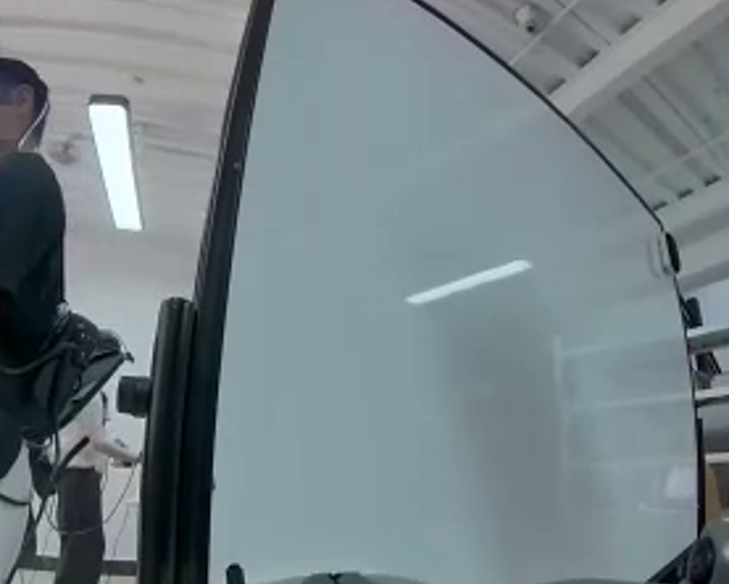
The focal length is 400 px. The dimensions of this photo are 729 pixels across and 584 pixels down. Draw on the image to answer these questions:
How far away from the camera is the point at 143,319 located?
2949mm

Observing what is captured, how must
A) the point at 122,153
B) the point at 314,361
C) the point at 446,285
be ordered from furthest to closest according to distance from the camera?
1. the point at 122,153
2. the point at 446,285
3. the point at 314,361

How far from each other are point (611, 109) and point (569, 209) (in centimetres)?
206.0

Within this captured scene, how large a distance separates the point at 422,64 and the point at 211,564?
0.585 metres

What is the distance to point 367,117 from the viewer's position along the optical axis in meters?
0.403

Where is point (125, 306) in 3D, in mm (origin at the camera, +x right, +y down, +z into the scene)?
(-1919, 46, 2903)

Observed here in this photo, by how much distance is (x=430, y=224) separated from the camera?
1.321ft

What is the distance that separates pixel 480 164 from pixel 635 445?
52.6cm

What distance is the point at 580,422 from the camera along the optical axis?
1.575 feet

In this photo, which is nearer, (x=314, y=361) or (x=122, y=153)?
(x=314, y=361)

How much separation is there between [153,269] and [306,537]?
11.889 feet

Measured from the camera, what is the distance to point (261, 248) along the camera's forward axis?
278mm

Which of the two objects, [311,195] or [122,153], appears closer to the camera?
[311,195]

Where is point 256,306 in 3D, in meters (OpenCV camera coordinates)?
(-0.071, 0.008, 0.260)

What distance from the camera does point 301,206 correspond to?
313mm

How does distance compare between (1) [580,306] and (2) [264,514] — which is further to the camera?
(1) [580,306]

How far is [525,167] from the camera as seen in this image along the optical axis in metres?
0.586

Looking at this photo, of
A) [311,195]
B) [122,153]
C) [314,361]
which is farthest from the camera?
[122,153]

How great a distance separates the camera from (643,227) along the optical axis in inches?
36.58

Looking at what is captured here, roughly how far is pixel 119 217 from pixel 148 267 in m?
1.038

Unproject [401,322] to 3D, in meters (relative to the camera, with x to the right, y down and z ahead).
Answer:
(0.031, 0.025, 0.336)

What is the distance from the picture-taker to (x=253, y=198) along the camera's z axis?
0.288m

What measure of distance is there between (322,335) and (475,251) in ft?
0.739
